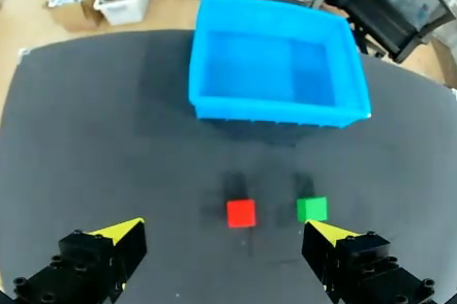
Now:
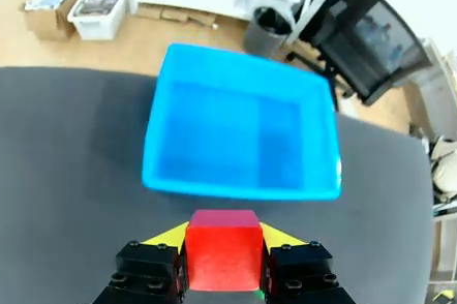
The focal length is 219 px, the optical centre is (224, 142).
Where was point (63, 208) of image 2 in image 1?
[114, 147]
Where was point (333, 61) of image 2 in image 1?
[361, 21]
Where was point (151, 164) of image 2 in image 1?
[197, 87]
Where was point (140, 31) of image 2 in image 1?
[168, 9]
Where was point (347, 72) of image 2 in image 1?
[376, 31]
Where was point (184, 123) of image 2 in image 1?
[223, 64]
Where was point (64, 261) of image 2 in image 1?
[113, 198]
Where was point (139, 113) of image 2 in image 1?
[181, 59]
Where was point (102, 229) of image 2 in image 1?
[152, 161]
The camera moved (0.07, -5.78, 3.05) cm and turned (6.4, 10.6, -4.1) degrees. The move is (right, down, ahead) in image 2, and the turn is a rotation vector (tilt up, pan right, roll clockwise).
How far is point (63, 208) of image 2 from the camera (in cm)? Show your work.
Match in image 1: (114, 147)
Lens distortion: too large to triangulate
Depth: about 20.7 cm
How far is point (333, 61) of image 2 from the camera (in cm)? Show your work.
Match in image 1: (361, 21)
Lens distortion: too large to triangulate
Depth: about 95.9 cm
